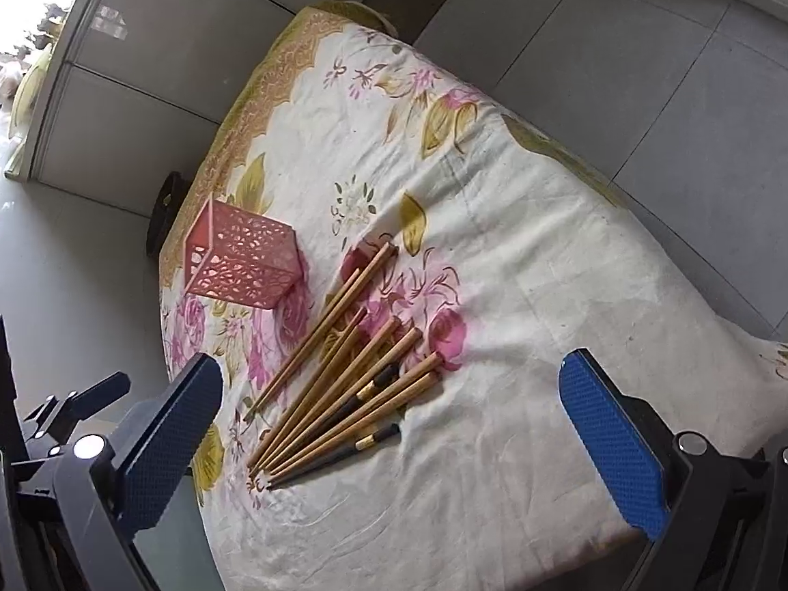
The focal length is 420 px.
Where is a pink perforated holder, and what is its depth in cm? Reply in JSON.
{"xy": [241, 255], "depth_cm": 36.8}
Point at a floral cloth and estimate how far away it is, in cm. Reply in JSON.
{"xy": [347, 139], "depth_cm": 41.8}
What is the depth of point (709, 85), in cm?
42.9
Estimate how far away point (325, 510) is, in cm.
30.0
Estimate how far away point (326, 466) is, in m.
0.31
